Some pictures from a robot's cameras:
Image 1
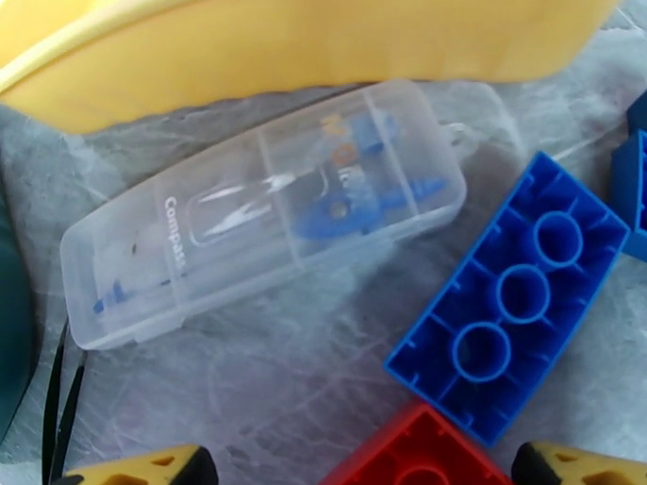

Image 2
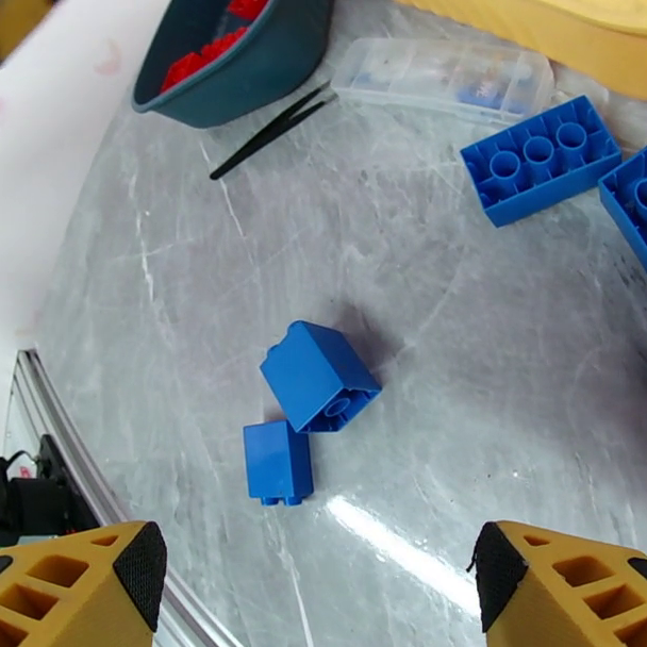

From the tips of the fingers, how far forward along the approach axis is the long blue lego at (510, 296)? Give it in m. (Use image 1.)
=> Estimated 0.018 m.
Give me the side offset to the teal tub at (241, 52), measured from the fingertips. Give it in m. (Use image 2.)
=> 0.046 m left or so.
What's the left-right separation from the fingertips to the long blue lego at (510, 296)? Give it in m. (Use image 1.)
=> Roughly 0.032 m right.
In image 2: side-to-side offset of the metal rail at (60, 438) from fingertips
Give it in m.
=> It comes to 0.280 m left.
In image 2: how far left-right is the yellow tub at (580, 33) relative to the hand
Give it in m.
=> Roughly 0.100 m right for the yellow tub at (580, 33).
